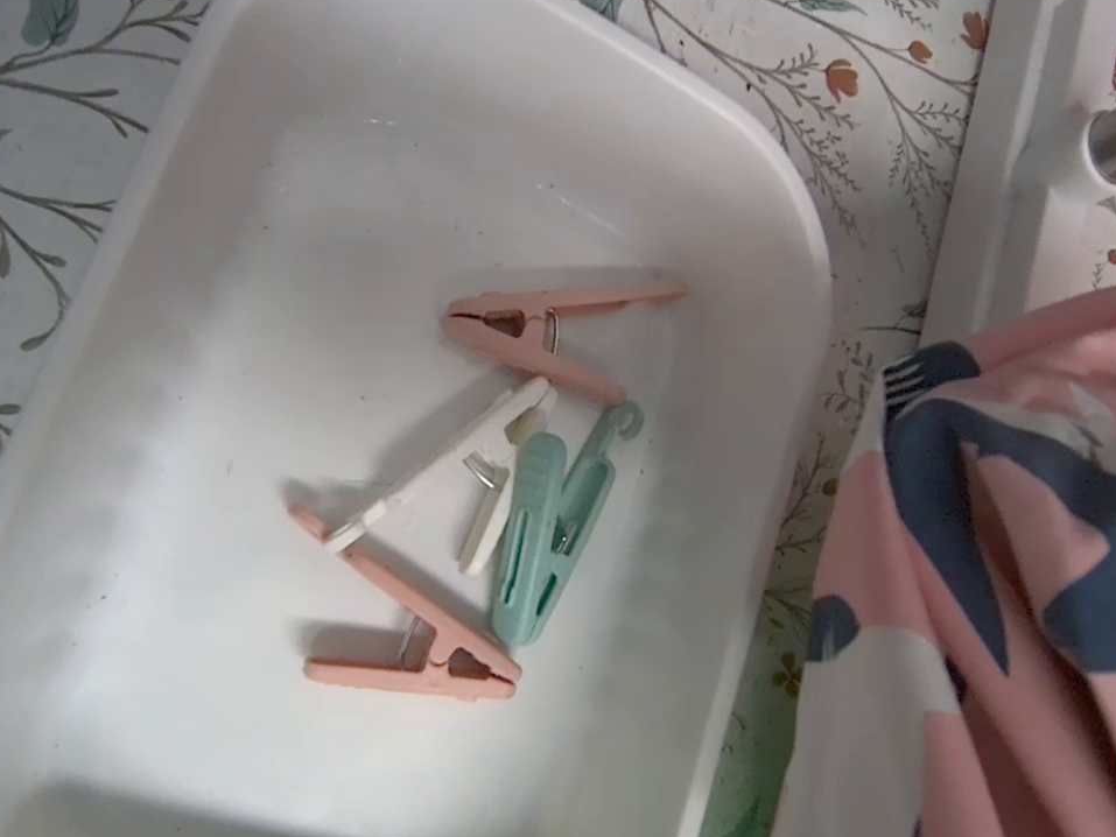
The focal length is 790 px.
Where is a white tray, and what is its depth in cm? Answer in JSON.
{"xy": [420, 141], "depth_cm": 23.5}
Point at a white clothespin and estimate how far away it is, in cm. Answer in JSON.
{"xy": [483, 447], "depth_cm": 22.8}
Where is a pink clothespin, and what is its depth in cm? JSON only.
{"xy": [506, 325], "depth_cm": 23.8}
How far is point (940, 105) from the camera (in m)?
0.312
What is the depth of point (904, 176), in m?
0.304
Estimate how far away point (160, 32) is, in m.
0.219
